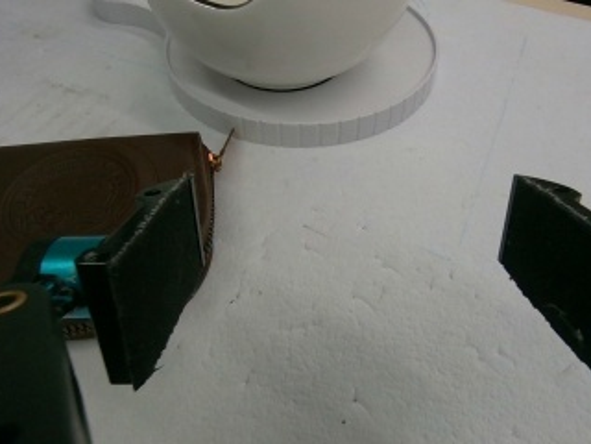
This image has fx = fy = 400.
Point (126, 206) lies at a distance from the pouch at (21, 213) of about 1.5 inches.
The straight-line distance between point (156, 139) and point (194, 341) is 3.4 inches.
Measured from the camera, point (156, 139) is 6.9 inches away.
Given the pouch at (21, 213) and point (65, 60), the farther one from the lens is point (65, 60).
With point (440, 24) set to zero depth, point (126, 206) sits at -5.0 inches.
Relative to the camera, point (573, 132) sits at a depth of 8.3 inches.
